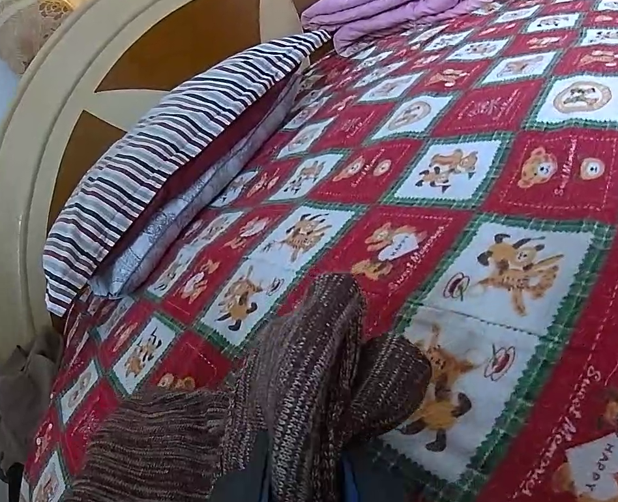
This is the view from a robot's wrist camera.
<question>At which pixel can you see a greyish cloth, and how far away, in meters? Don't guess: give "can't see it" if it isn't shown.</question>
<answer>19,397, 0.550 meters</answer>
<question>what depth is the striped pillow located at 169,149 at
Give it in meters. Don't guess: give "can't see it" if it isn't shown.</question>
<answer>Roughly 0.535 meters.</answer>
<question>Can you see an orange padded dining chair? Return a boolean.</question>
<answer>False</answer>
